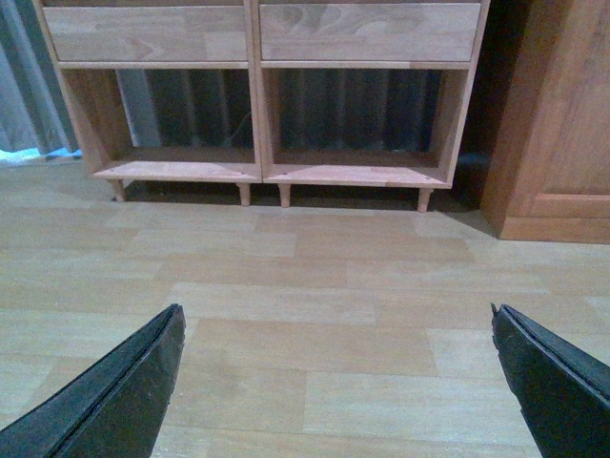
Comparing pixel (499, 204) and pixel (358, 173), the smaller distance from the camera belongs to pixel (499, 204).
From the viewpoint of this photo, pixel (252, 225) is 116.5cm away.
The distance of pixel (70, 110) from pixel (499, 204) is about 132.2cm.
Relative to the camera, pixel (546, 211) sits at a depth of 101.9cm.
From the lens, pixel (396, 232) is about 112.2cm away.
